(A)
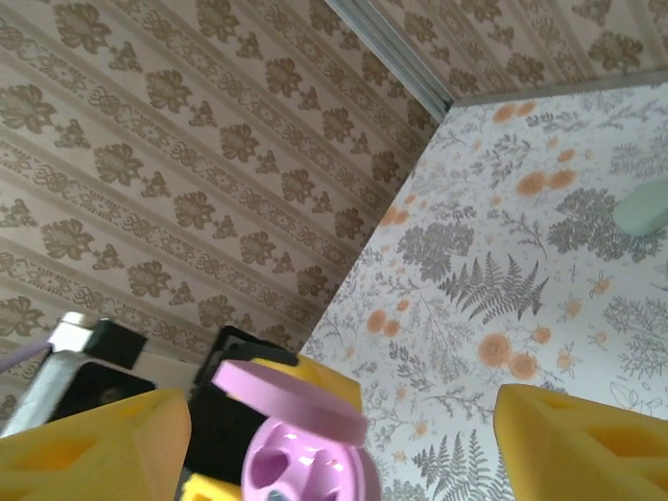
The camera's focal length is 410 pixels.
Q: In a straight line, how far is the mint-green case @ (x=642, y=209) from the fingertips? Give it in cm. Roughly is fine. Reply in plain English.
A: Around 44 cm, I'd say.
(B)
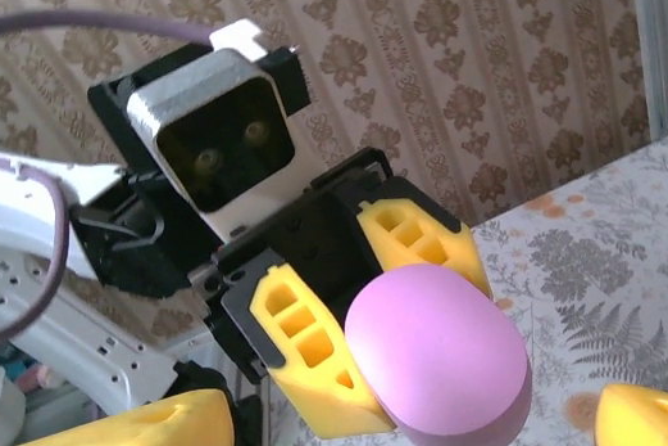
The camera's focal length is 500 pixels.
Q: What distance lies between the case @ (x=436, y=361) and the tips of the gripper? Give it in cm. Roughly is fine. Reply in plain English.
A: 3 cm in a straight line.
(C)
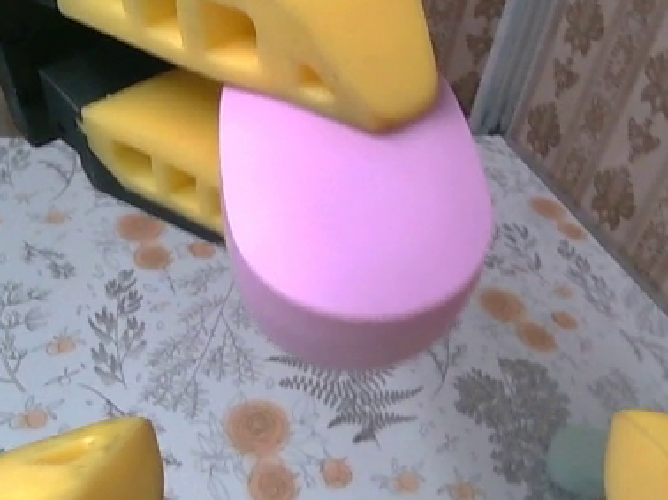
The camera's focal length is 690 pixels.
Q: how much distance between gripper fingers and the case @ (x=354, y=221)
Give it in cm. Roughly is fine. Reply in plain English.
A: The case @ (x=354, y=221) is 3 cm away.
